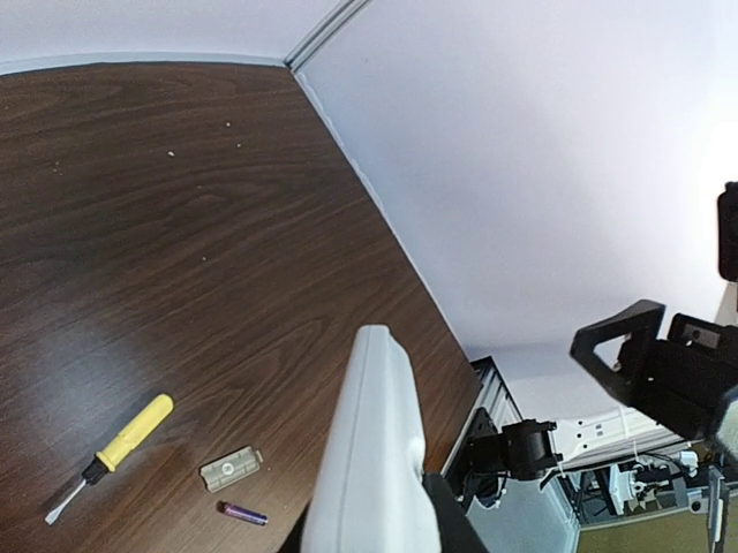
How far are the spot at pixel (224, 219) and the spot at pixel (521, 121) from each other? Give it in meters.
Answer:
Approximately 0.463 meters.
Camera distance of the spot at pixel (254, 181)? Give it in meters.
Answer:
Roughly 0.470 meters.
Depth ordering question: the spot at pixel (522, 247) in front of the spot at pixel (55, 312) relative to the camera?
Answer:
No.
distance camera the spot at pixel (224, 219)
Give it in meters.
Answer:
0.413 meters or so.
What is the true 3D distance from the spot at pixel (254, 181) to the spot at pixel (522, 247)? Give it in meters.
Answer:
0.439 meters
